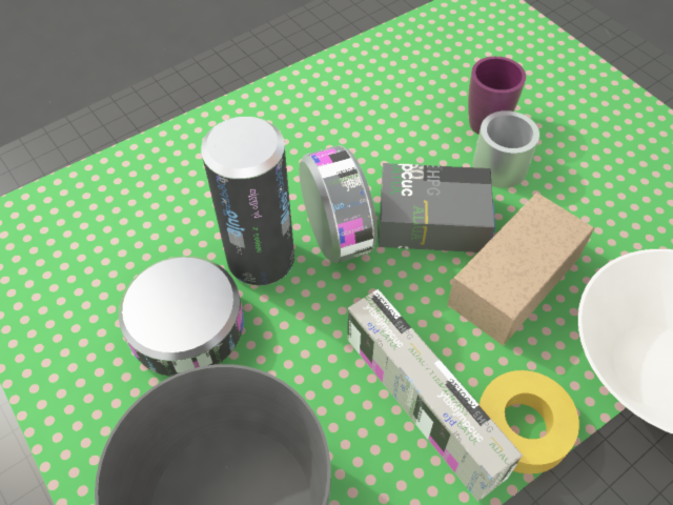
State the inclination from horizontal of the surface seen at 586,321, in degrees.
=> 55
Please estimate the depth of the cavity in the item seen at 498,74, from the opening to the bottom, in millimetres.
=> 54
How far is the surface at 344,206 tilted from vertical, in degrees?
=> 49
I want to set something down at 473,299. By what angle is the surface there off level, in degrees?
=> 89
